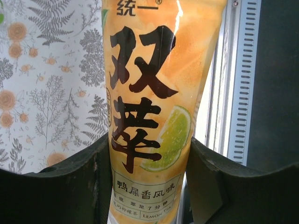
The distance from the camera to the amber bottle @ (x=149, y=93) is 0.084 m.
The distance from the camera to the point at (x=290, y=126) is 0.372 m.
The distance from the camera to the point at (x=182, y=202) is 0.368 m.
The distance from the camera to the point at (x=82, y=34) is 0.382 m.
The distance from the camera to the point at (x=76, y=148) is 0.379 m.
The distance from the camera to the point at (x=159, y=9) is 0.069 m.
